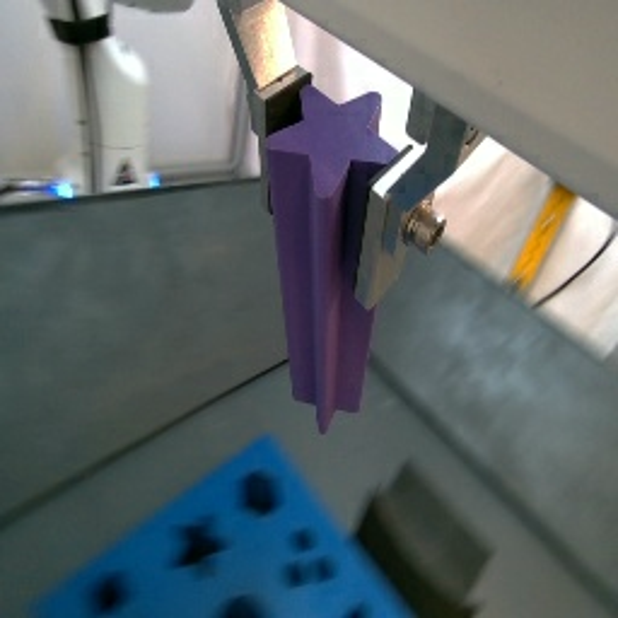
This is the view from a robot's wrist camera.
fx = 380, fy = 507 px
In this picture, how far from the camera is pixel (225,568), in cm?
32.0 cm.
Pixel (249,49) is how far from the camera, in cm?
11.7 cm or so.
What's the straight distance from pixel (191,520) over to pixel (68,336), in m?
Just about 0.192 m.
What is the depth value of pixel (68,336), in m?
The depth is 0.386 m.
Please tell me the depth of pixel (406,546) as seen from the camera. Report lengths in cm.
Somewhere near 37.0 cm.
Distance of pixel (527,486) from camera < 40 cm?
no
